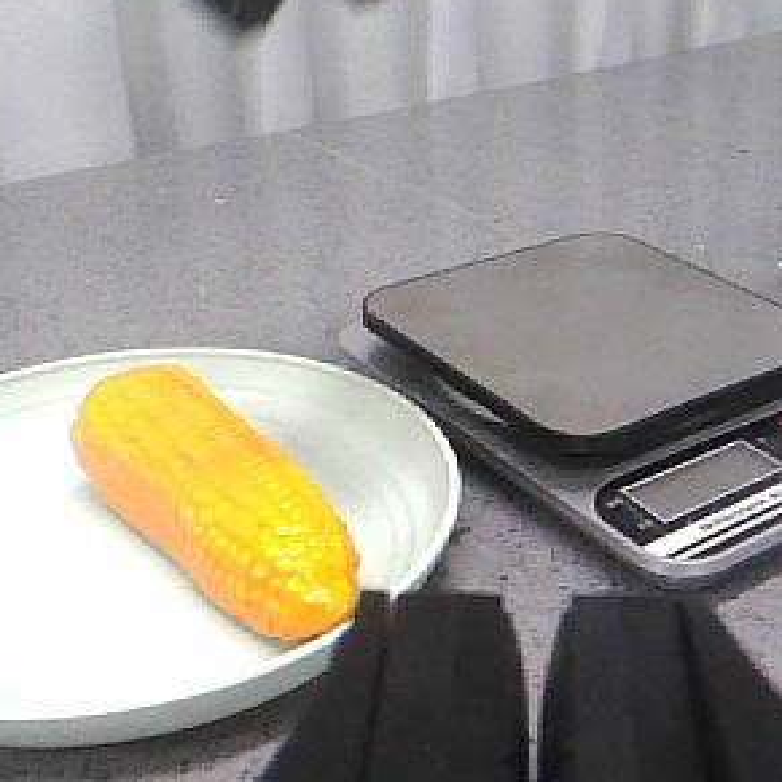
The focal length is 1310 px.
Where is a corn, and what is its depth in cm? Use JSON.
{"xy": [200, 482], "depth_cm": 38.8}
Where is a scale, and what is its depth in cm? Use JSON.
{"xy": [665, 407], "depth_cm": 43.5}
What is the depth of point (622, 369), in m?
0.458
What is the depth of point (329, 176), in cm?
75.7
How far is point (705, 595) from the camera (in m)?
0.397
